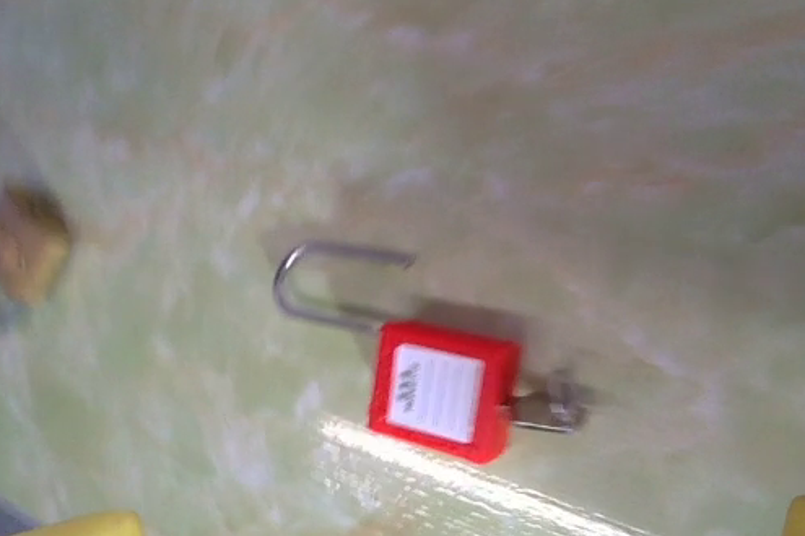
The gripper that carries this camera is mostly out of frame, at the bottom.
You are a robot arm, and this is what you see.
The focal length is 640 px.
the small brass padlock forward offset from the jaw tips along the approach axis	20.6cm.
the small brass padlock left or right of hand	Left.
